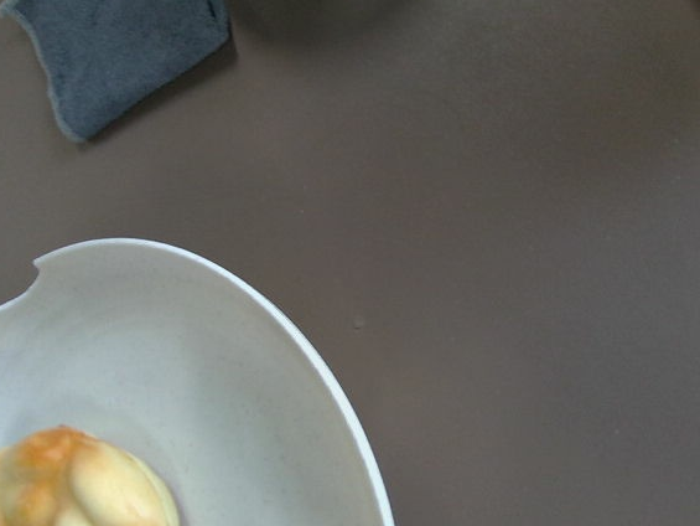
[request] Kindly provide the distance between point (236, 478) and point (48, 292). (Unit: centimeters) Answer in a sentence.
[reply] In the real scene, point (236, 478) and point (48, 292) are separated by 9.7 cm, point to point.
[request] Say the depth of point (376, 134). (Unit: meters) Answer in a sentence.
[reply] Point (376, 134) lies at roughly 0.293 m from the camera.
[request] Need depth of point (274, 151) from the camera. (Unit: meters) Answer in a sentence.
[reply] Relative to the camera, point (274, 151) sits at a depth of 0.311 m.
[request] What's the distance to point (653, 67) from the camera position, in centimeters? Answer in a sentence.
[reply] From the viewpoint of this photo, point (653, 67) is 25.3 cm away.
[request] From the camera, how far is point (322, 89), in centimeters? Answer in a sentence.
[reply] The camera is separated from point (322, 89) by 30.4 cm.
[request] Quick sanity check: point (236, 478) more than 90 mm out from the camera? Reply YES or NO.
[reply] YES
